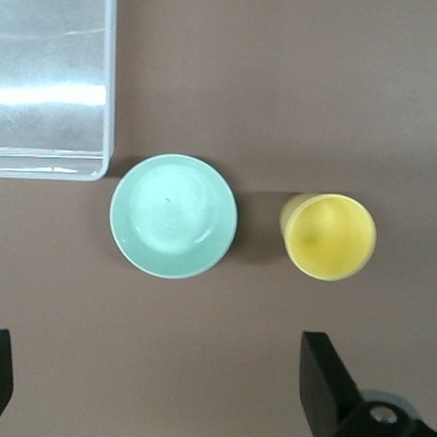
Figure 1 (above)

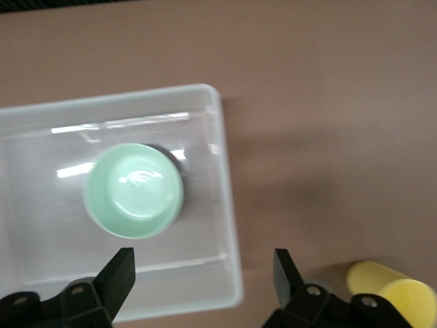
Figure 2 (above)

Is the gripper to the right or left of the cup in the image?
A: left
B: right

B: right

